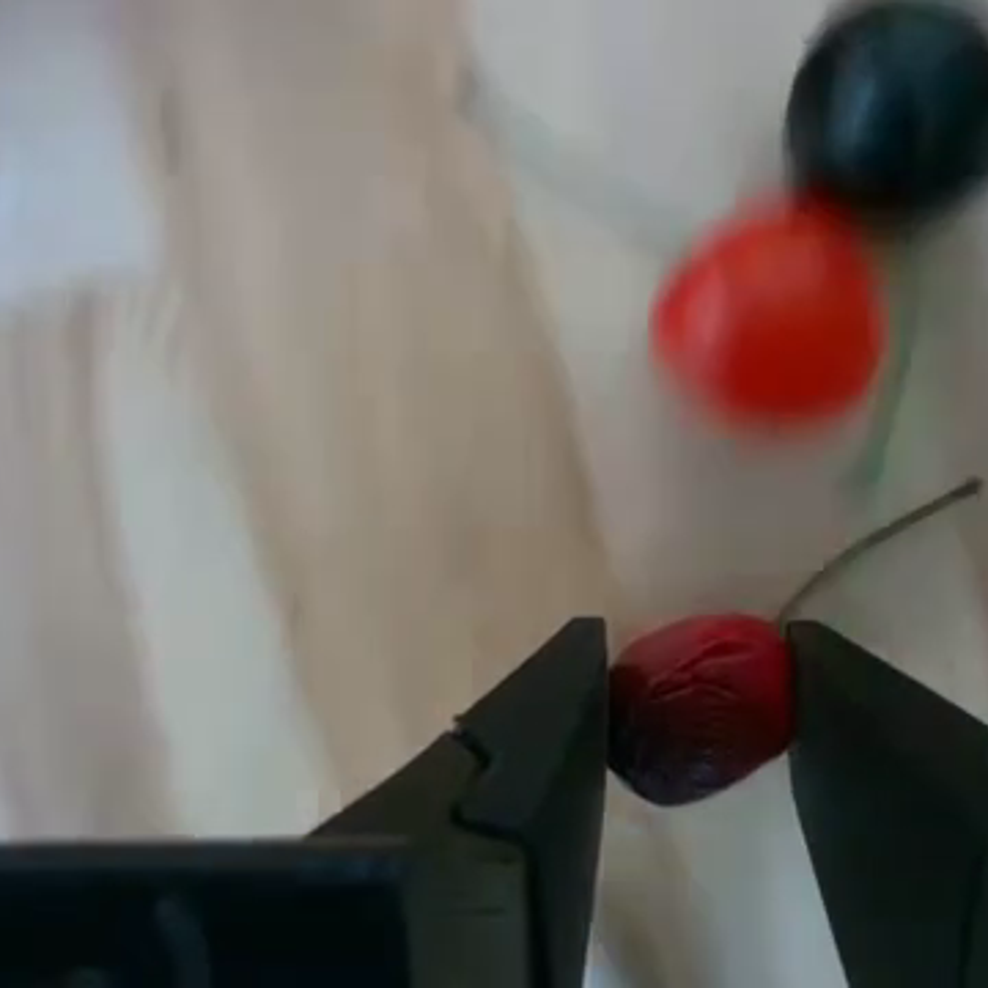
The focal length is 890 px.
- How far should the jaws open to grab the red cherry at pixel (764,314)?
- Around 25 millimeters
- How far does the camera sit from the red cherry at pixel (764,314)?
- Around 94 millimeters
